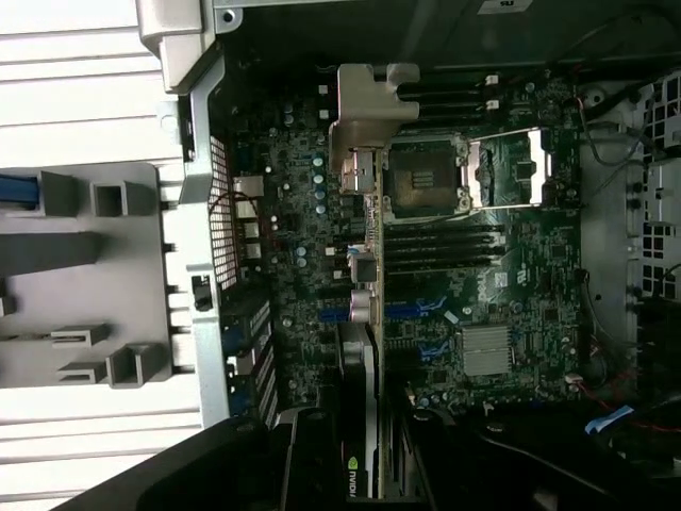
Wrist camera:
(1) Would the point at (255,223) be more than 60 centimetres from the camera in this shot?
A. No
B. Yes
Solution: A
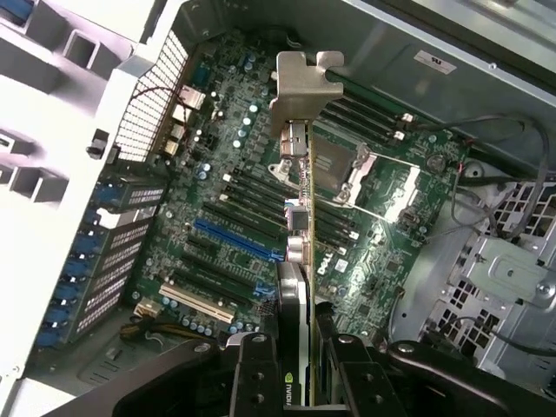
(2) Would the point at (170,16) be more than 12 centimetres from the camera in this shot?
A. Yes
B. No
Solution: A
